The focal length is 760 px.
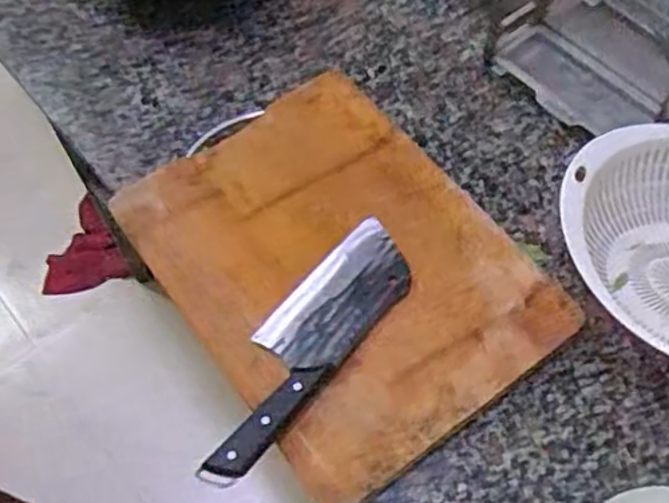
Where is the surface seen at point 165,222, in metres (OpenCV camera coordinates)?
(-0.170, -0.029, 0.769)

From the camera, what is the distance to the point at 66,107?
2.806 feet

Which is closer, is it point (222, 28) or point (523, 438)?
point (523, 438)

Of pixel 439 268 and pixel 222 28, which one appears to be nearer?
pixel 439 268

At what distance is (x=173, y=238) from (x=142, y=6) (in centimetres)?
36.7

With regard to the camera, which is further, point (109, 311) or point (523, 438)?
point (109, 311)

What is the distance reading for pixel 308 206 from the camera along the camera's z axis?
0.781 metres

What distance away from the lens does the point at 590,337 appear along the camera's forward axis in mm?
707

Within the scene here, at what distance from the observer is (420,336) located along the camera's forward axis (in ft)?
2.311

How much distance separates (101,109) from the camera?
33.76 inches

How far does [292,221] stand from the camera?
2.545 ft

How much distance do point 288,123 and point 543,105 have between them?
276 mm

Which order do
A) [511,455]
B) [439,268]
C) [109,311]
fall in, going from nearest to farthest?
[511,455] < [439,268] < [109,311]

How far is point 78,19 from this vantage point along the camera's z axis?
944 millimetres

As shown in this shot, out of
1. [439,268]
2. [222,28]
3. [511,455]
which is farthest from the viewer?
[222,28]

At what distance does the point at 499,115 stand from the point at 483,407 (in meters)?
0.336

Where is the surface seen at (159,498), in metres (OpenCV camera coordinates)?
(-0.313, 0.442, 1.362)

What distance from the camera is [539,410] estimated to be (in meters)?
0.681

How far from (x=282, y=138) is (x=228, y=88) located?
0.114m

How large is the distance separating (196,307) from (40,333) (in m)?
0.901

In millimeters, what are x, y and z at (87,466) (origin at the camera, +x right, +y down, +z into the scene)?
(-453, 394, 1396)

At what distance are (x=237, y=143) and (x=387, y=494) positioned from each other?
1.284ft

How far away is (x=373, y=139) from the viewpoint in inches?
31.93
